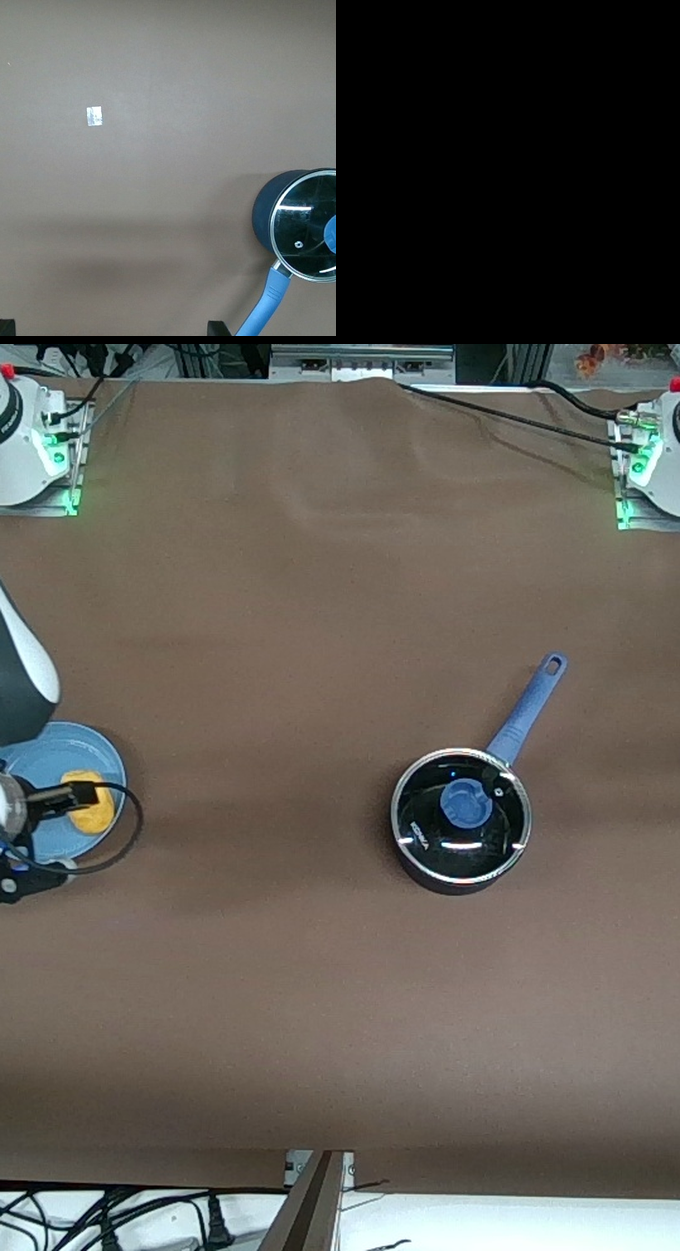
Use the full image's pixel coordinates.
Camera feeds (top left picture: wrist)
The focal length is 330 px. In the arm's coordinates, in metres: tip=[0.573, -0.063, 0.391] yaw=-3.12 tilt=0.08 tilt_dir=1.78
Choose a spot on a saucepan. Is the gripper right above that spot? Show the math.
Saucepan: at (315, 225)
Going straight down, the gripper lands at: (123, 201)
Gap right in the picture ≈ 0.279 m
Gap up in the picture ≈ -0.025 m
Picture right, in the arm's axes = (cos(yaw), sin(yaw)) = (cos(-3.12), sin(-3.12)) = (-1.000, -0.022)
Picture up, in the arm's axes = (-sin(yaw), cos(yaw)) = (0.022, -1.000)
Move = gap right · picture right + gap up · picture up = 0.279 · (-1.000, -0.022) + (-0.025) · (0.022, -1.000) = (-0.280, 0.019) m
Goal = tip + move = (0.573, -0.063) + (-0.280, 0.019) = (0.293, -0.044) m
Distance to move = √((-0.280)² + 0.019²) = 0.281 m
Lined up (within 0.02 m)? 0.281 ≥ 0.02, so no
